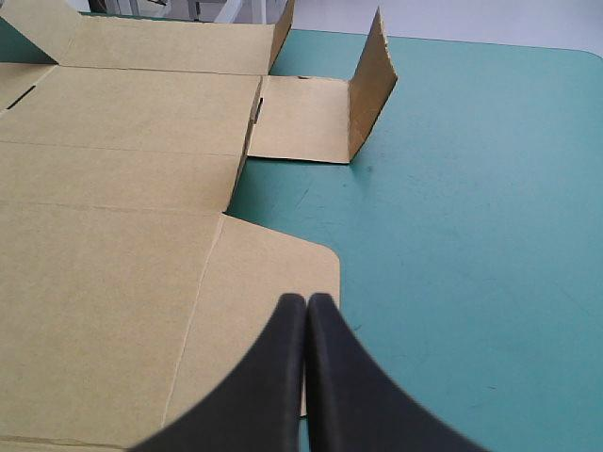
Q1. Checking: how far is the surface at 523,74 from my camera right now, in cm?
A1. 62.3

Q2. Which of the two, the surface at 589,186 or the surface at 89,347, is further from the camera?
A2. surface at 589,186

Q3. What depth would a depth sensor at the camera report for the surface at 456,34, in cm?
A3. 73.3

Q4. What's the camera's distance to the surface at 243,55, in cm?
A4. 63.9

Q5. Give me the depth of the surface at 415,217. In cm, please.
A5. 40.2

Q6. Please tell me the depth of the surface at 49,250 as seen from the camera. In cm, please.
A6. 36.0

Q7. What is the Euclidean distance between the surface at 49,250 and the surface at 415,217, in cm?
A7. 29.5

